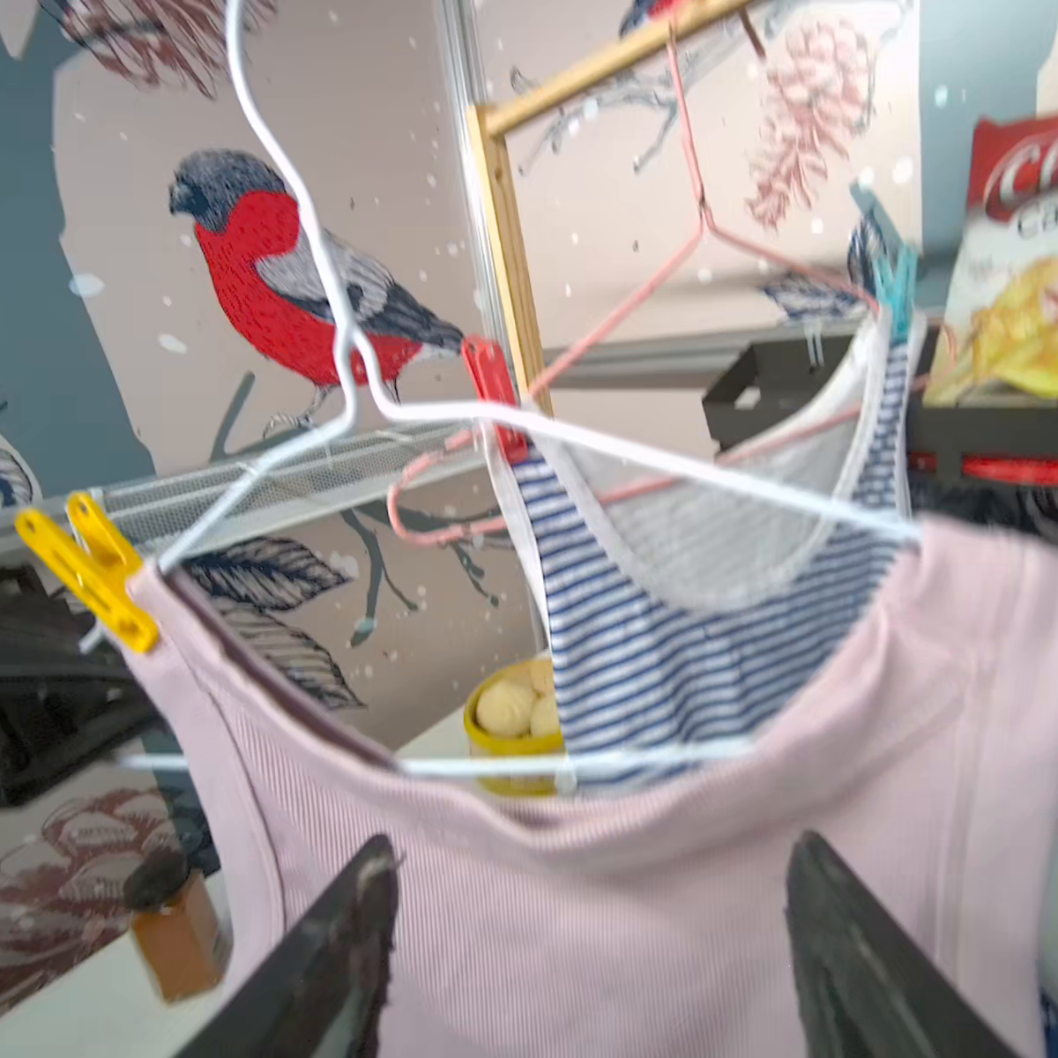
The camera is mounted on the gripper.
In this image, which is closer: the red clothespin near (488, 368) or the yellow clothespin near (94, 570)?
The yellow clothespin.

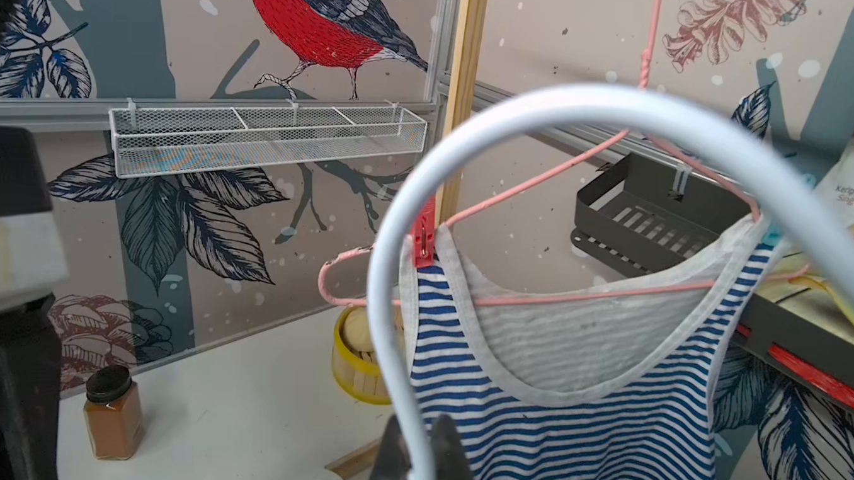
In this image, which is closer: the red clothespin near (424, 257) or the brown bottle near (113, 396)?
The red clothespin.

